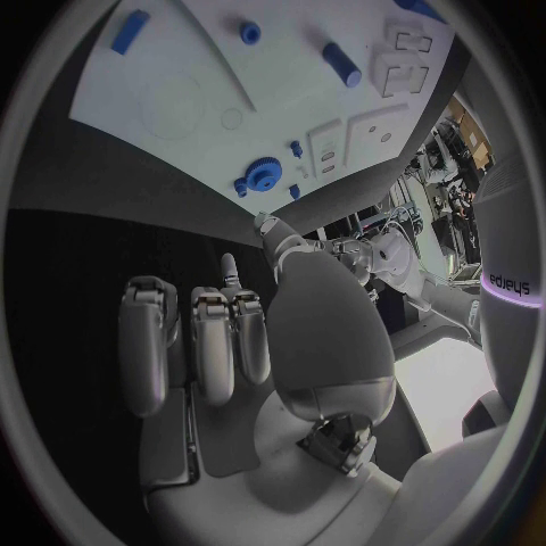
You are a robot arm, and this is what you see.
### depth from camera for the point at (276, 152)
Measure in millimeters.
approx. 198 millimeters

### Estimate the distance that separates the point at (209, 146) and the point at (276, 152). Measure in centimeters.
approx. 9.7 centimeters

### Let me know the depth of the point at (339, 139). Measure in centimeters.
approx. 19.0 centimeters

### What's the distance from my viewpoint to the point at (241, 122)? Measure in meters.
approx. 0.136 meters

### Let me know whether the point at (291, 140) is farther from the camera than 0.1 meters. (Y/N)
Y

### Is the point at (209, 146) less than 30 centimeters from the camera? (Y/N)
Y

